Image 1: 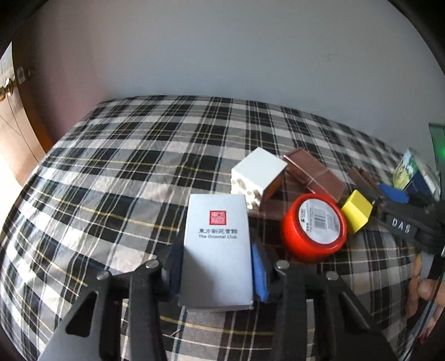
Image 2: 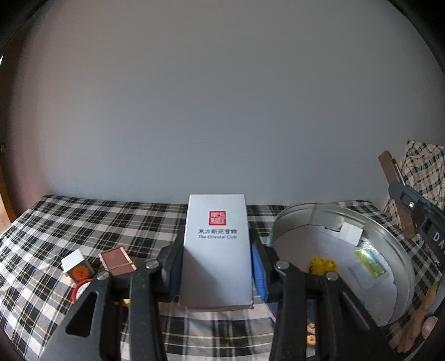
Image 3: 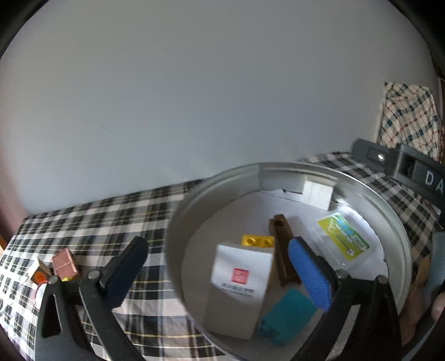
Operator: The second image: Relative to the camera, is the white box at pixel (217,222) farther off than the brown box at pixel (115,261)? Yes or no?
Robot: no
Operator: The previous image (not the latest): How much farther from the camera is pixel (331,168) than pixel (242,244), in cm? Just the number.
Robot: 28.5
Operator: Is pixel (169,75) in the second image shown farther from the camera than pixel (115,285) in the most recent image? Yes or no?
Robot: yes
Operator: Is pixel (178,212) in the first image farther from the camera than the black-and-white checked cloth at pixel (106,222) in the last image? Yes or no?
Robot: no
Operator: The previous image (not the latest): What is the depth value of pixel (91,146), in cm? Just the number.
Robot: 32.4
